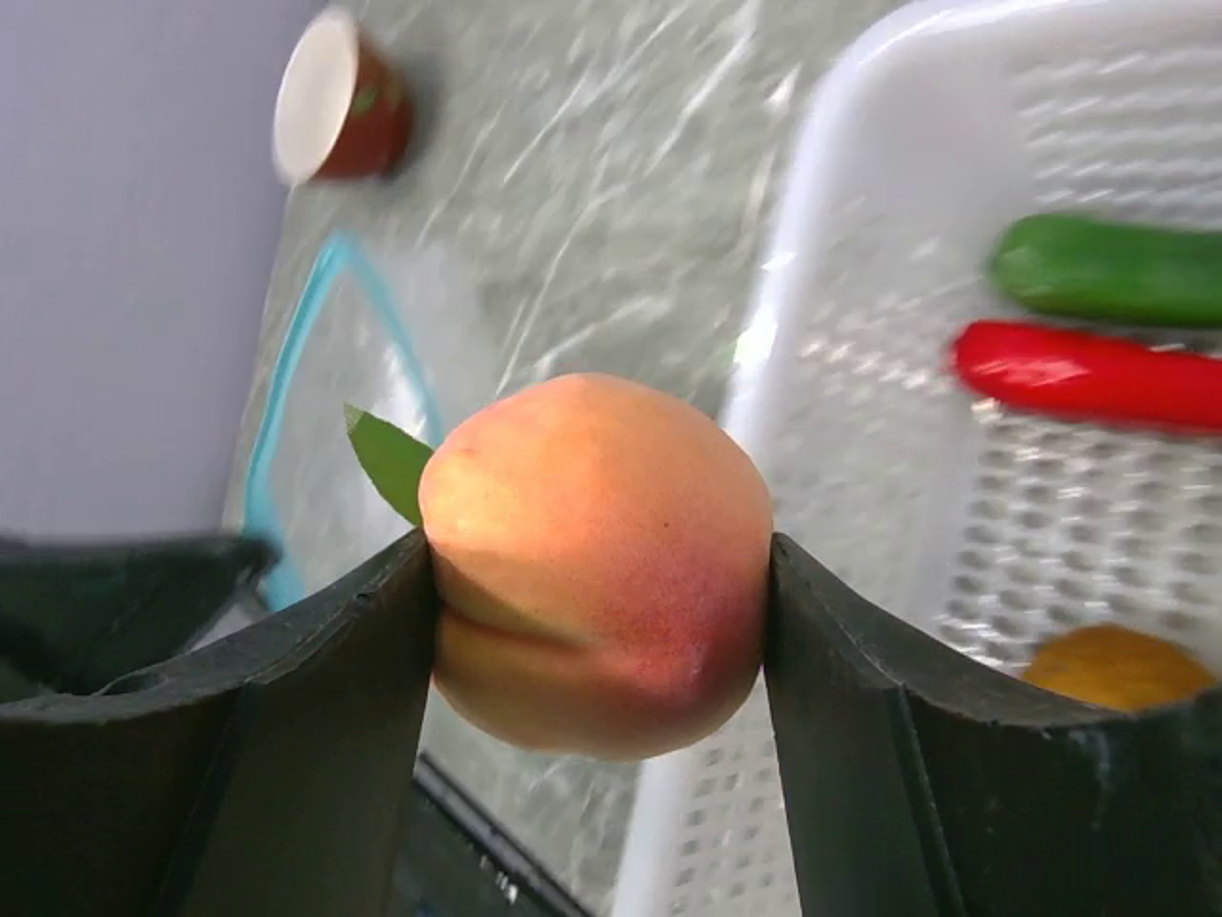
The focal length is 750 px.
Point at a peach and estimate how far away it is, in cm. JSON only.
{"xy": [596, 562], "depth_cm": 11.6}
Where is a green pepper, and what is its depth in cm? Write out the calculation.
Pixel: (1117, 268)
Endpoints: (1102, 322), (1111, 223)
Span in the image = √((1111 - 1102)² + (322 - 223)²) = 99 px
Actual span ≈ 2.9 cm
Distance from the camera = focal length × actual span / span in the image = 750 × 2.9 / 99 = 22.0 cm
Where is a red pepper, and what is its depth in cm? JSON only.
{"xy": [1098, 373], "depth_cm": 22.4}
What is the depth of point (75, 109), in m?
0.580
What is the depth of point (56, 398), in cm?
61.9
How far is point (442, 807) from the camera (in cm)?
46.6
